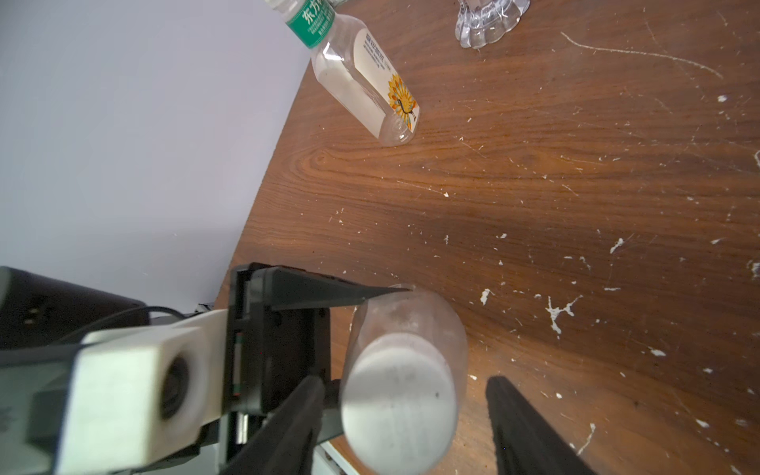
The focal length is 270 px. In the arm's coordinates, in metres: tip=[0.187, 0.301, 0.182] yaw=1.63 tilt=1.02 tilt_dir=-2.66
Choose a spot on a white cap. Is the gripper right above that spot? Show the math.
White cap: pixel (399, 407)
Spot straight below the gripper: (394, 391)
Error right in the picture ≈ 0.006 m
Error up in the picture ≈ -0.004 m
Picture right, in the arm's axes = (cos(yaw), sin(yaw)) = (cos(1.63), sin(1.63)) = (-0.059, 0.998)
Picture up, in the arm's axes = (-sin(yaw), cos(yaw)) = (-0.998, -0.059)
Move = error right · picture right + error up · picture up = 0.006 · (-0.059, 0.998) + (-0.004) · (-0.998, -0.059) = (0.004, 0.006) m
Goal = tip + move = (0.187, 0.301) + (0.004, 0.006) = (0.191, 0.307) m
Length of the move = √(0.004² + 0.006²) = 0.007 m
Lined up (within 0.02 m)? 0.007 < 0.02, so yes
